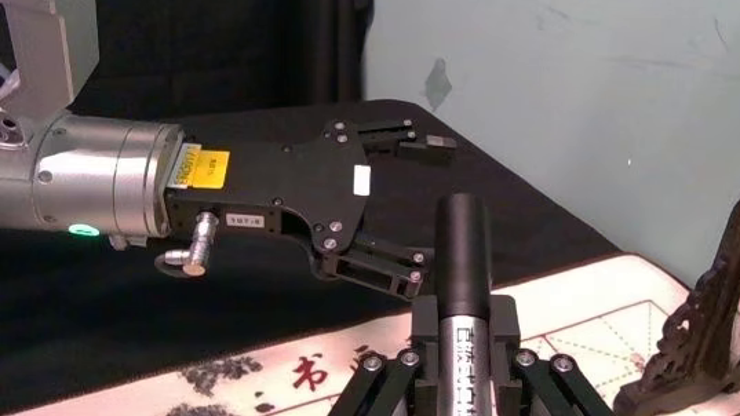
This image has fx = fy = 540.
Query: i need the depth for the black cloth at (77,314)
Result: 34.9 cm
